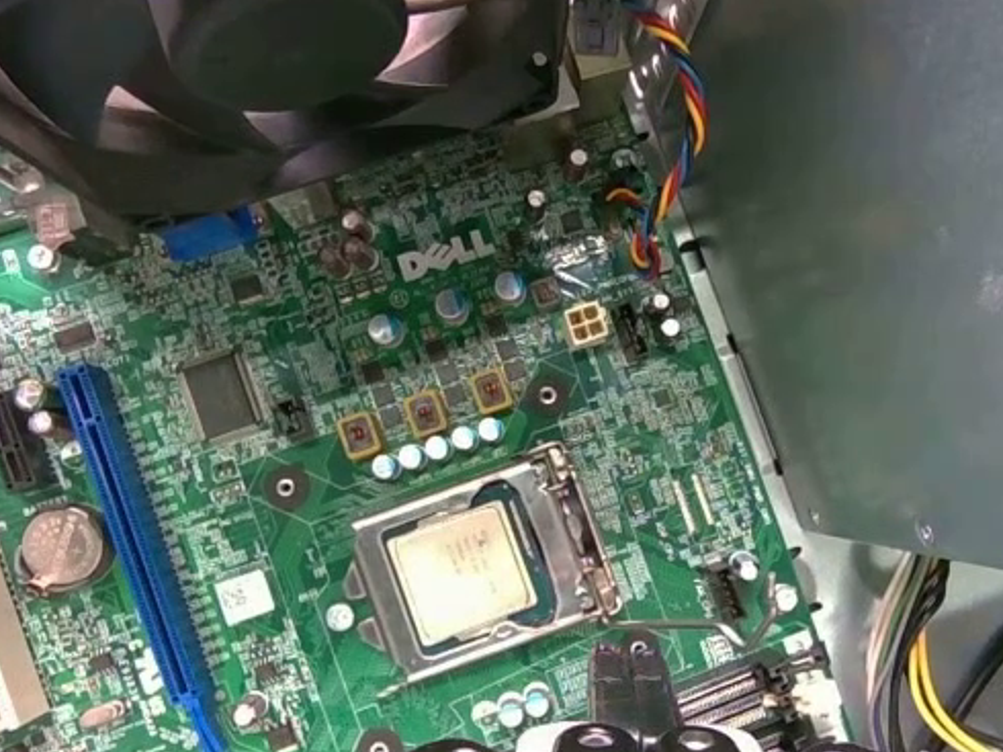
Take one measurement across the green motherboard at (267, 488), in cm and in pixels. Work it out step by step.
Actual size: about 20.0 cm
Endpoints: (5, 578), (709, 339)
Apparent size = sqrt((709 - 5)^2 + (578 - 339)^2) = 743 px
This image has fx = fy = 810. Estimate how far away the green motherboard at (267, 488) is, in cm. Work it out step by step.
Depth = focal length * actual size / apparent size = 810 * 20.0 / 743 = 21.8 cm
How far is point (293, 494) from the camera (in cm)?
21.9
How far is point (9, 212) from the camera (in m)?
0.203
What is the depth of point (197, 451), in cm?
21.7
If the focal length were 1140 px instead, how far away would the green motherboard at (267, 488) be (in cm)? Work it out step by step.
Depth = focal length * actual size / apparent size = 1140 * 20.0 / 743 = 30.7 cm
